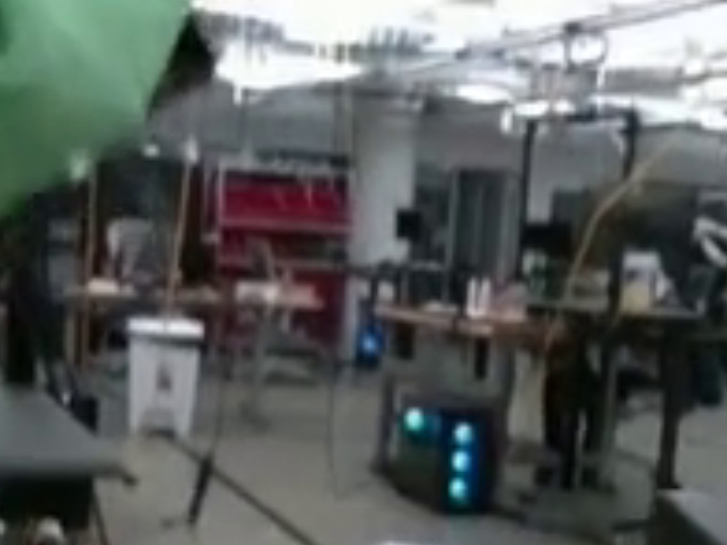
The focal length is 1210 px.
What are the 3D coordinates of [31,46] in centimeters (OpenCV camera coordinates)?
(-8.3, -5.6, 29.5)

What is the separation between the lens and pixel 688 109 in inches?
235.67

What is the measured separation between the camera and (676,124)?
5.989 m

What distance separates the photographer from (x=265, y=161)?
578.0 cm

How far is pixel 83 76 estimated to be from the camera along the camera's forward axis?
0.995 feet

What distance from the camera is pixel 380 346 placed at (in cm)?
606.4

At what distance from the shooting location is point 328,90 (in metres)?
5.762

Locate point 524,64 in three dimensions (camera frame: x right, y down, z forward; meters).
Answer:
(0.730, -0.965, 5.864)

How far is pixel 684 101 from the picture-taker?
19.611ft

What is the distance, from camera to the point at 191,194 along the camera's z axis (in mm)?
5759

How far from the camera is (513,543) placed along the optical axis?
4.988 m
